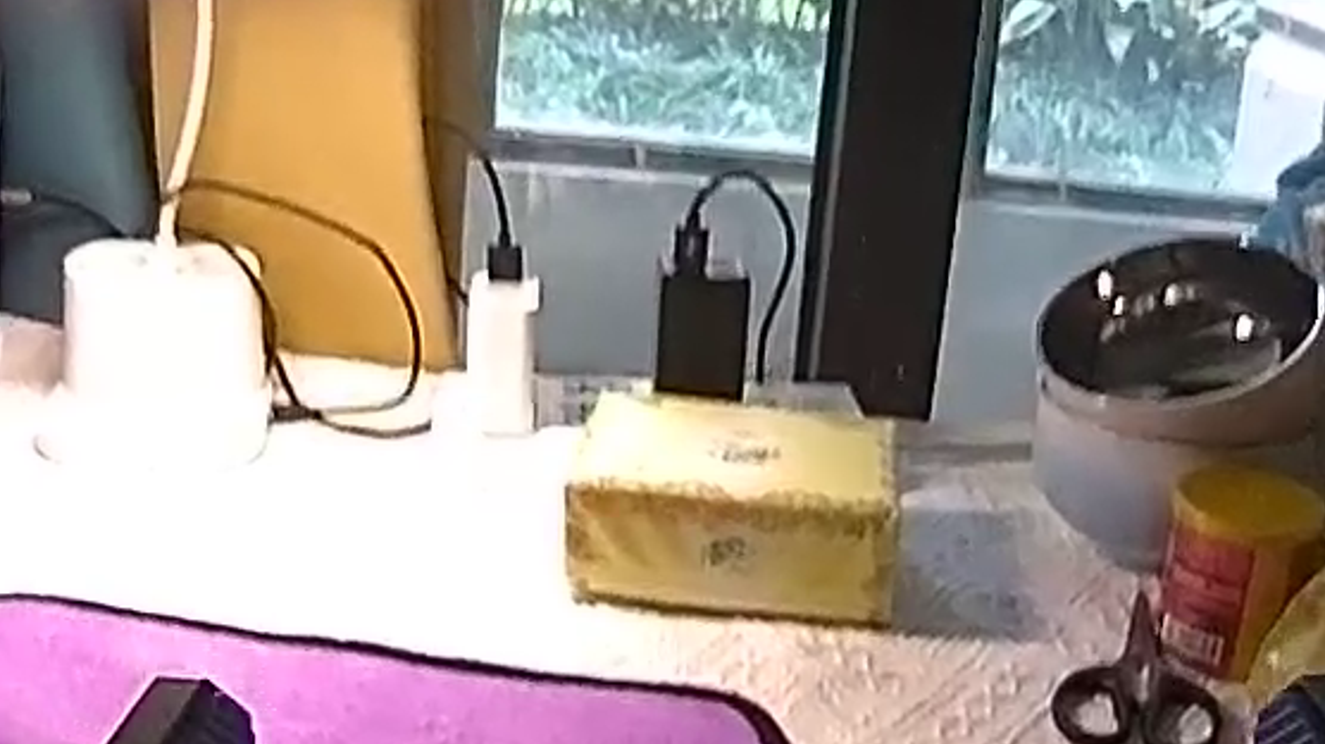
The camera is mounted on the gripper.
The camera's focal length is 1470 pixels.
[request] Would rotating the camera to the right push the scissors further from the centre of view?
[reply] no
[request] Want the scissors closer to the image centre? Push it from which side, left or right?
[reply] right
